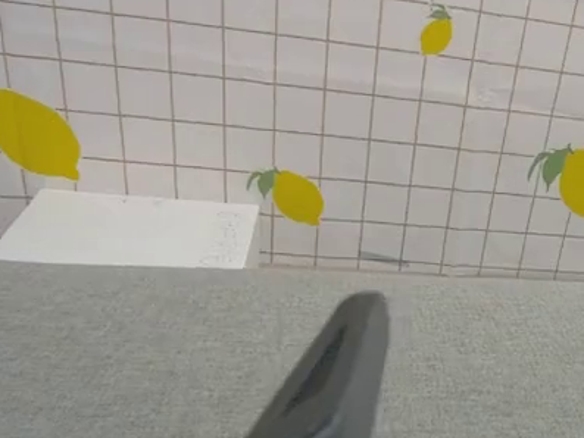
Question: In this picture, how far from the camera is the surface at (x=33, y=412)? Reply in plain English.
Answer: In camera coordinates, the surface at (x=33, y=412) has a depth of 23.4 cm.

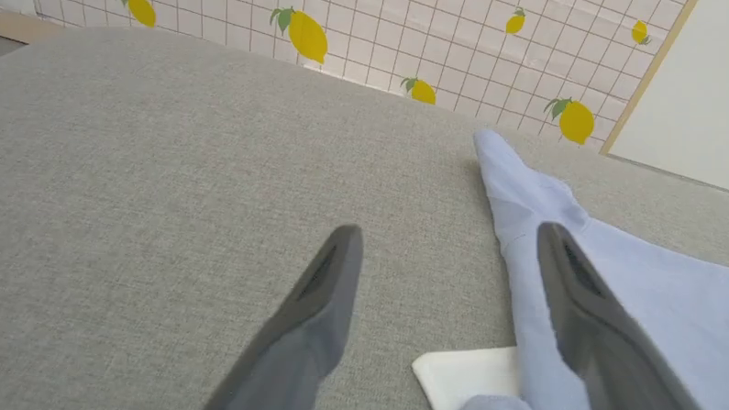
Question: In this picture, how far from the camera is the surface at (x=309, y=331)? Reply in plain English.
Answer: In camera coordinates, the surface at (x=309, y=331) has a depth of 8.3 cm.

